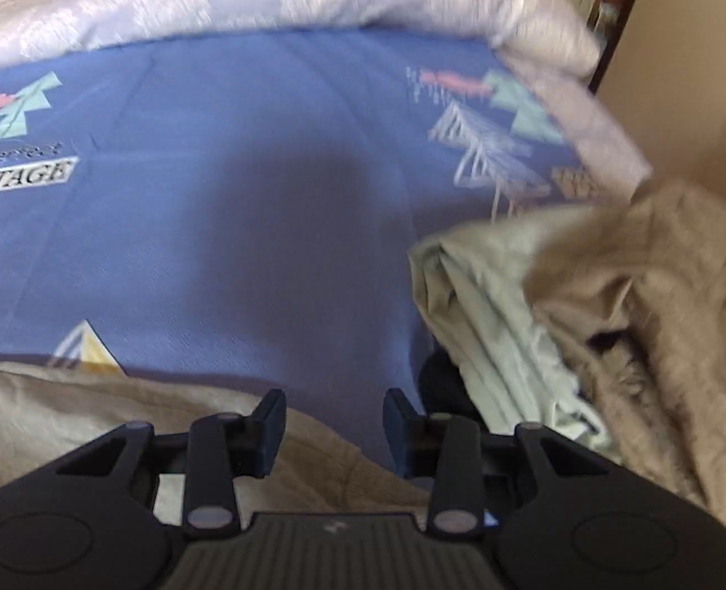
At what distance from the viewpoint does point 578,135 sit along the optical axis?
0.38 meters

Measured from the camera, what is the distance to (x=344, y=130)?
286mm

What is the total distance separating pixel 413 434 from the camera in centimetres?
9.3

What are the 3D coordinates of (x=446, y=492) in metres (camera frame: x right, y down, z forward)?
(0.015, 0.033, 0.064)

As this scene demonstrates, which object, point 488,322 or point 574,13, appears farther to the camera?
point 574,13

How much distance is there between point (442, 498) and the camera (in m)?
0.06

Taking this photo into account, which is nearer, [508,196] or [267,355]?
[267,355]

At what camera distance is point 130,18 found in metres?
0.39

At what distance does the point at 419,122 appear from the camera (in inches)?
12.17

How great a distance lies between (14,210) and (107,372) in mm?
156

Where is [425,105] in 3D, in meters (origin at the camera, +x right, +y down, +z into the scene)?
(0.056, -0.163, 0.331)

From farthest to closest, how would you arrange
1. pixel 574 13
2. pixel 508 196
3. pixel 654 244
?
pixel 574 13
pixel 508 196
pixel 654 244

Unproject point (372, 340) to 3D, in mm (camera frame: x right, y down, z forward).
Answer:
(4, 20, 186)

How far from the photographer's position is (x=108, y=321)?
167 mm

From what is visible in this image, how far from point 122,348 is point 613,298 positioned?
19.9 cm

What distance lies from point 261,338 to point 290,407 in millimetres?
35

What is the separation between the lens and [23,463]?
0.12 m

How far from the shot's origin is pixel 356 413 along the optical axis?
0.16 metres

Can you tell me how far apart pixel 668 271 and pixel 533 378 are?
0.07 m

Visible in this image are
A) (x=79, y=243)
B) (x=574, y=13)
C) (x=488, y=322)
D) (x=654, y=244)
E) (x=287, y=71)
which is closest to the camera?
(x=654, y=244)

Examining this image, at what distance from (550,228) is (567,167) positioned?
0.22 meters

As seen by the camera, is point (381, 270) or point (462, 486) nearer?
point (462, 486)

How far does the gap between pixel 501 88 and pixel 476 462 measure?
0.43 meters
